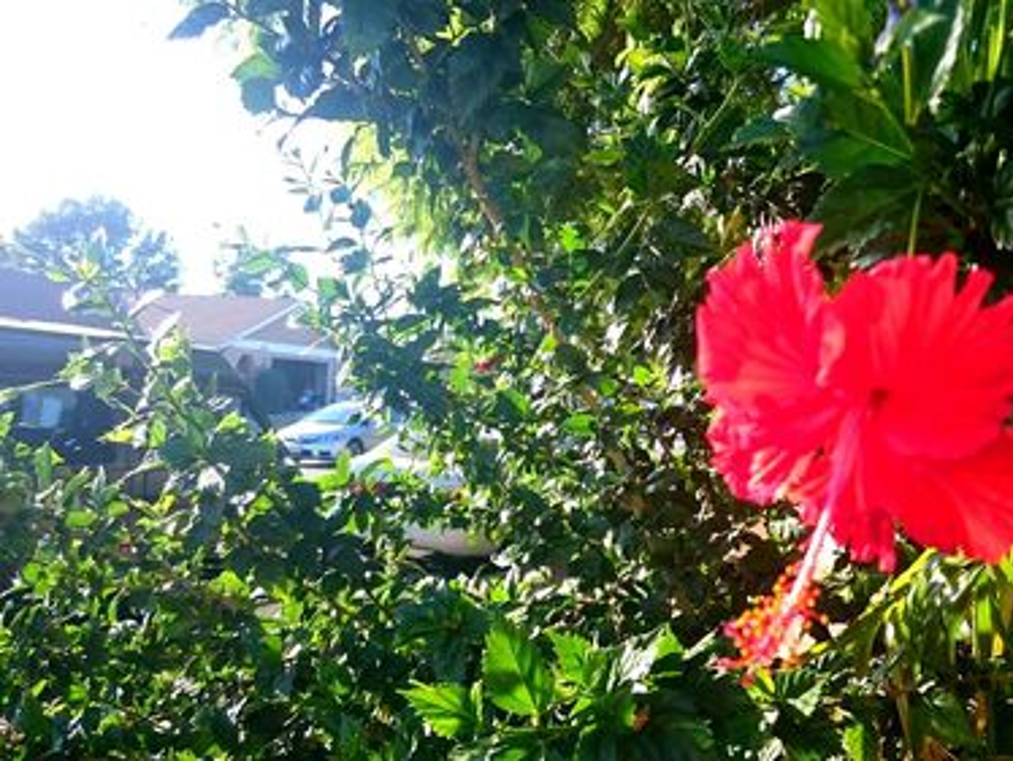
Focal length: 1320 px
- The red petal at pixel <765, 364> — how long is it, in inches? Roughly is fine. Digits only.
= 4
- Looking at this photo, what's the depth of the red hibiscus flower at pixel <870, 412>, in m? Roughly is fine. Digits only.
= 0.43
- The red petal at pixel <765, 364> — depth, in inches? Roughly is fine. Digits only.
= 17
